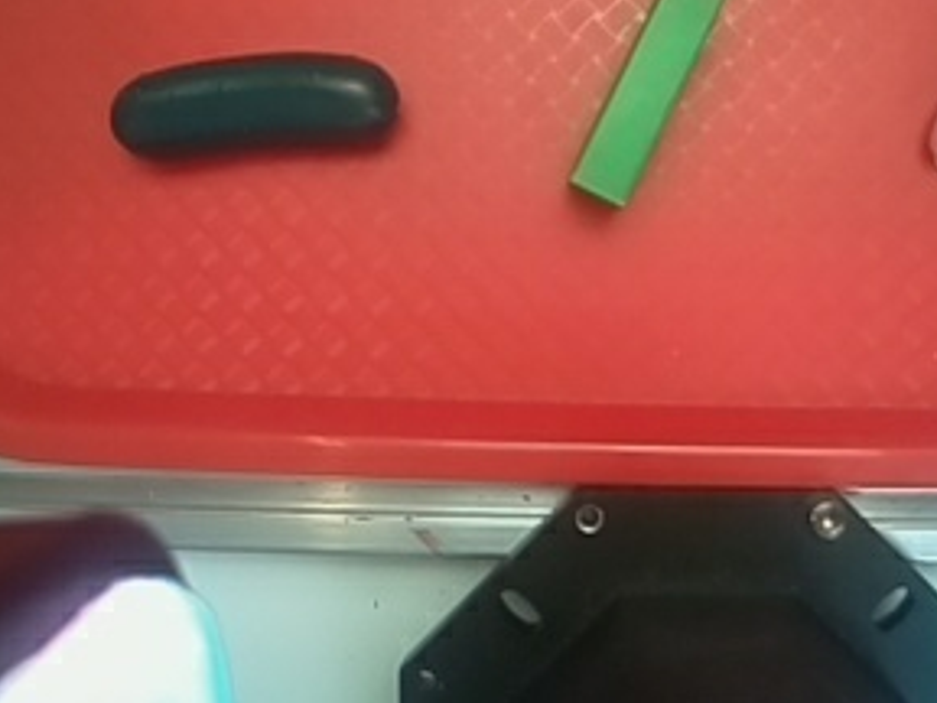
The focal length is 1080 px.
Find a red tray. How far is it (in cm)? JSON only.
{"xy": [593, 414], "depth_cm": 27.3}
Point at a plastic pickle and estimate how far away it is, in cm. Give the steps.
Location: (252, 109)
Endpoints: (111, 115), (397, 94)
Size in the image = √((397 − 111)² + (115 − 94)²) = 287 px
True size ≈ 6.9 cm
Depth = focal length × true size ÷ size in the image = 1080 × 6.9 ÷ 287 = 26.0 cm
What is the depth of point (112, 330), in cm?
27.5
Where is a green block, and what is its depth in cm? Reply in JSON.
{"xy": [649, 79], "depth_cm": 25.5}
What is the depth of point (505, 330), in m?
0.276
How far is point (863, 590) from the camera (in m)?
0.257
